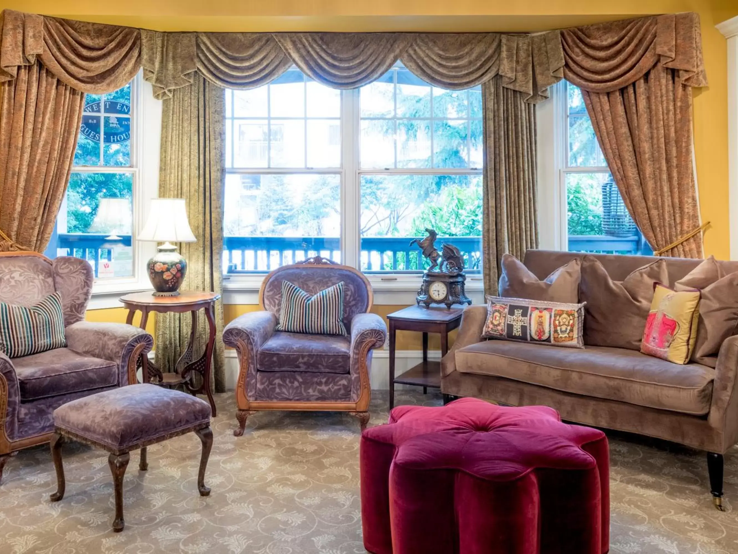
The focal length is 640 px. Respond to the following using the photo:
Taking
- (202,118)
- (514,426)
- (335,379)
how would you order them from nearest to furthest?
(514,426) → (335,379) → (202,118)

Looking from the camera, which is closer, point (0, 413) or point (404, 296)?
point (0, 413)

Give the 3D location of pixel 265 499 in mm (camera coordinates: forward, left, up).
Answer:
(2769, 450, -966)

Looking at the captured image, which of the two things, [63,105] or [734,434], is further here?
[63,105]

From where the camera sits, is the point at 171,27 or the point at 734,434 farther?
the point at 171,27

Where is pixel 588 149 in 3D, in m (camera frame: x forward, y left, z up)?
(4.59, -1.56, 0.90)

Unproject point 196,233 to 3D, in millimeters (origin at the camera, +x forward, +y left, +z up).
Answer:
(4457, 1209, 301)

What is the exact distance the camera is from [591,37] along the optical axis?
4.28m

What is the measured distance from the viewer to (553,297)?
3.70 meters

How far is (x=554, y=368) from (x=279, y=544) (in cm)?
164

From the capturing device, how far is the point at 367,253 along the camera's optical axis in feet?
15.7

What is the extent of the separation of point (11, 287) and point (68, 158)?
1033mm

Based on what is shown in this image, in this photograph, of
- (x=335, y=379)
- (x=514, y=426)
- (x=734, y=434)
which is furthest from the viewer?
(x=335, y=379)

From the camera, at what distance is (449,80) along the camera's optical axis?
14.4ft

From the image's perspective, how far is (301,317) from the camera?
3979 millimetres

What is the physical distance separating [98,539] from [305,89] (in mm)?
3335

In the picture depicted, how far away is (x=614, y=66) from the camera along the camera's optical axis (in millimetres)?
4172

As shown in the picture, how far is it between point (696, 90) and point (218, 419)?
3675mm

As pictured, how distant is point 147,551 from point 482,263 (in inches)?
116

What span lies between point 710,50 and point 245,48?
9.97 ft

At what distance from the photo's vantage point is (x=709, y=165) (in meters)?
4.19

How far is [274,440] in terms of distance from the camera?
355 cm

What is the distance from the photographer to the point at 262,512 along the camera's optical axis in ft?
8.68
